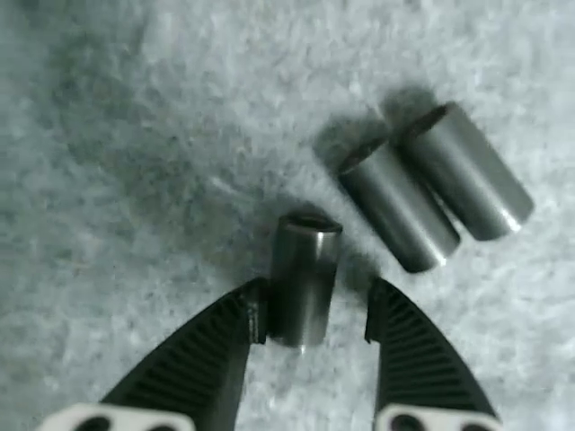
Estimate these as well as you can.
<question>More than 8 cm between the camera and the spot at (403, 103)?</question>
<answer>Yep.</answer>
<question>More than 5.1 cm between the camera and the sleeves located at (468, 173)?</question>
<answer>Yep.</answer>
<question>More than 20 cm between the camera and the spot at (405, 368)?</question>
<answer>Nope.</answer>
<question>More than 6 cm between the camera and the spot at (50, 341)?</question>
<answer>Yep.</answer>
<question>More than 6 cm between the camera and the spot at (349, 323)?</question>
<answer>Yep.</answer>
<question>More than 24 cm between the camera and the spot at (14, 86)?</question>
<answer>Nope.</answer>
